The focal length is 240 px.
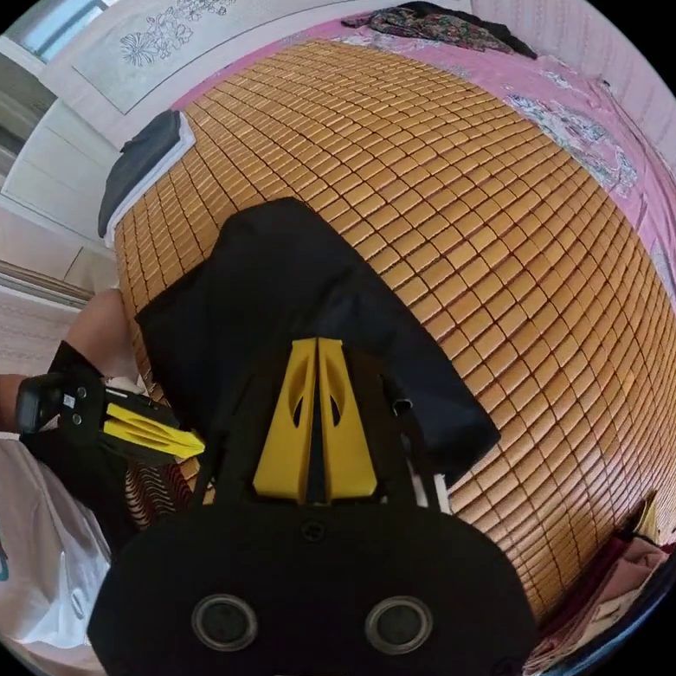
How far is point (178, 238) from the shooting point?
0.310 meters

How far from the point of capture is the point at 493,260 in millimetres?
230

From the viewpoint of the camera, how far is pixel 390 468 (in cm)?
6.2

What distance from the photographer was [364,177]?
10.77 inches

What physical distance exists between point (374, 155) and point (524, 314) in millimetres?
273

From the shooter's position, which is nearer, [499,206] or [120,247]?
[499,206]

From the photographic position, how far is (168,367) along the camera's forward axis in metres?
0.256

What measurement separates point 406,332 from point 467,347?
6.6 cm

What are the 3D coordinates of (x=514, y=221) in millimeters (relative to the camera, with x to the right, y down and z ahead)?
(217, -138, 234)

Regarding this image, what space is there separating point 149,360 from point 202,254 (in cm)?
16.5

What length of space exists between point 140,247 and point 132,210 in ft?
0.525

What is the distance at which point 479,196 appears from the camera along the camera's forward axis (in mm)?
246

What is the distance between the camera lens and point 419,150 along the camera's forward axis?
27.3 cm

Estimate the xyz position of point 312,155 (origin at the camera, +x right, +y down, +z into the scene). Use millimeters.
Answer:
(-31, -268, 298)

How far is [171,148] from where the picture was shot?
1.091 feet

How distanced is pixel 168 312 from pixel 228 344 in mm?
118

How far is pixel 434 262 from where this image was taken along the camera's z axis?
0.240 metres

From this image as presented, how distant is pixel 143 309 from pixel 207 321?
142mm

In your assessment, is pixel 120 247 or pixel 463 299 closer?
pixel 463 299

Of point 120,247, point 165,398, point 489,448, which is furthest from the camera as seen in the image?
point 120,247

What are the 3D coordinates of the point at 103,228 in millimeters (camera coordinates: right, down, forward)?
(-549, -266, 370)

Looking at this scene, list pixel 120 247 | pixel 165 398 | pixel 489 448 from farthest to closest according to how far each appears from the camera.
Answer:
pixel 120 247
pixel 165 398
pixel 489 448
